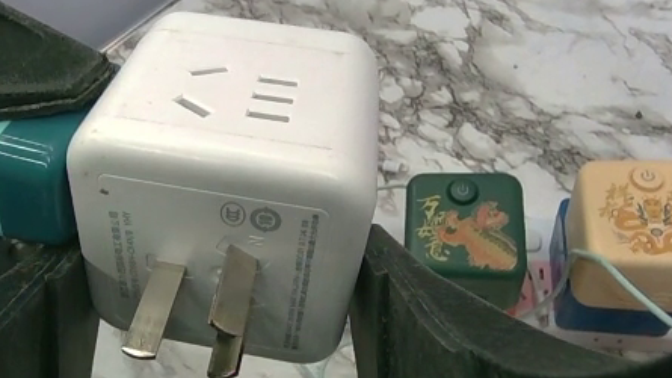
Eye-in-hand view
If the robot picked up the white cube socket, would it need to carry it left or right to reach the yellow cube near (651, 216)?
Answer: Right
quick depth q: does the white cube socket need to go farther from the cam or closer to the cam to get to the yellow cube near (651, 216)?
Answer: Farther
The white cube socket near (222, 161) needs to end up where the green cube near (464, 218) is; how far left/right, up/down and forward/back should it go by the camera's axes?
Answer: 11 cm right, 3 cm down, 19 cm forward
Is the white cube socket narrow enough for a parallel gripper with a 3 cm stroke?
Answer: No
